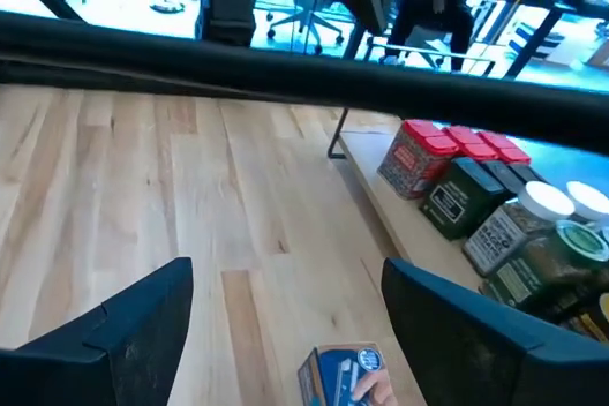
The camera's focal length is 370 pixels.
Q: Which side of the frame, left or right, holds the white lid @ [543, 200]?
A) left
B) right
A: B) right
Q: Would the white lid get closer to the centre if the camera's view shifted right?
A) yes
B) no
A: A) yes
